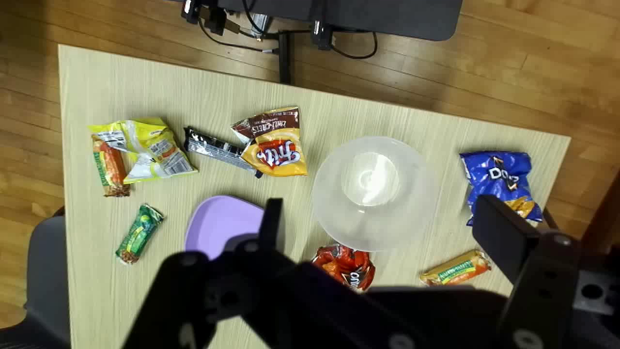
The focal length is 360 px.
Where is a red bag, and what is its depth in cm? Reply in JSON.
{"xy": [349, 266], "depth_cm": 66.8}
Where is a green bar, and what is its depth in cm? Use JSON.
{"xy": [140, 233], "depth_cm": 70.1}
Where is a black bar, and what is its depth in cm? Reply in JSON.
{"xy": [215, 149], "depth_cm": 64.2}
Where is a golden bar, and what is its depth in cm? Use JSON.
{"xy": [457, 267], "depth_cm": 68.5}
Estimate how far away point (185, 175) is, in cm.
67.8
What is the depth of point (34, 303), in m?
1.039
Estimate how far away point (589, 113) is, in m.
1.339
